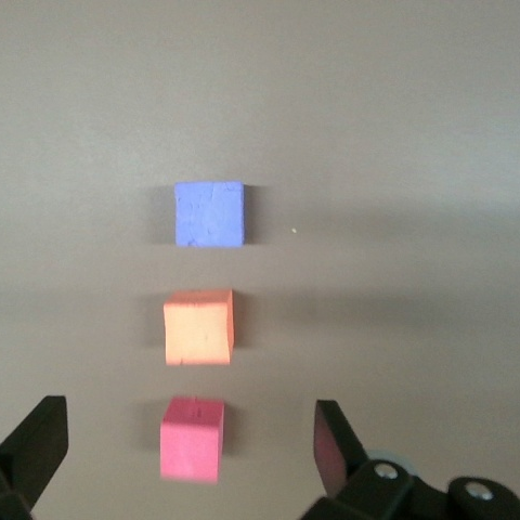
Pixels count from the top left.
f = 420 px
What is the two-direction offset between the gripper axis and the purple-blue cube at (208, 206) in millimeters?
Slide 1 mm right and 96 mm up.
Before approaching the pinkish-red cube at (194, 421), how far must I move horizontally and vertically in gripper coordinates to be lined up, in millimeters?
Go 14 mm left and 123 mm down.
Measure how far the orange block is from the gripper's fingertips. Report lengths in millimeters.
That's about 236 mm.
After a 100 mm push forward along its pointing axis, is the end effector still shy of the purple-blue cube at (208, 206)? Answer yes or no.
yes
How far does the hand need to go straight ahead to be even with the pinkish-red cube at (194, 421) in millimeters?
It's 259 mm.
